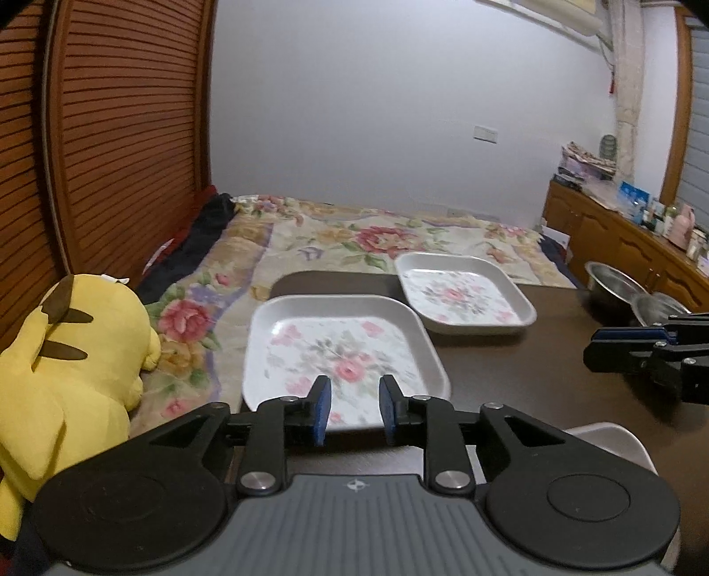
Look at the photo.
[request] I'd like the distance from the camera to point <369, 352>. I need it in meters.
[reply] Maybe 0.289 m.
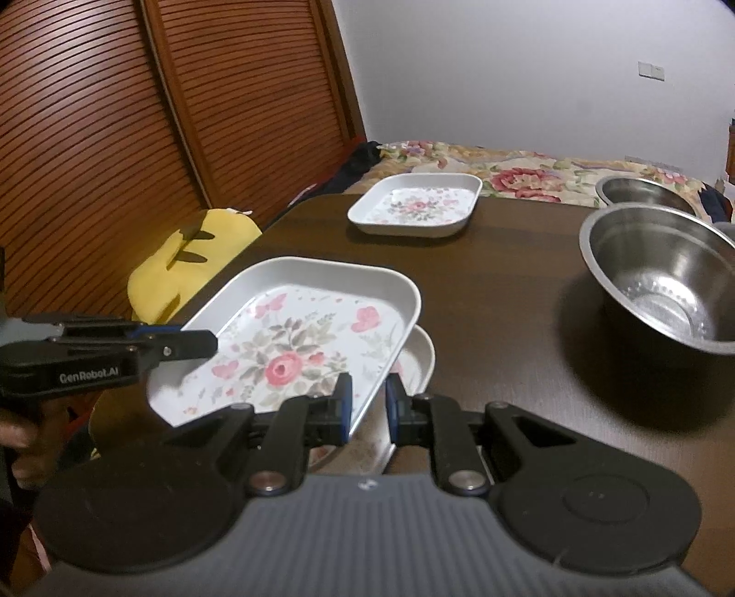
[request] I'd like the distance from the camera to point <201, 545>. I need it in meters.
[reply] Maybe 0.036 m.
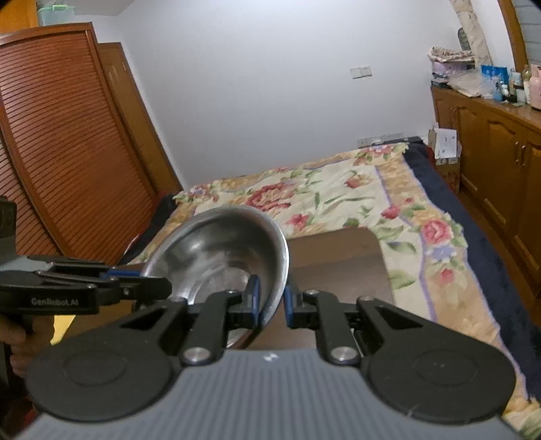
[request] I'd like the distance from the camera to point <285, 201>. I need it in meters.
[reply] Maybe 1.165 m.
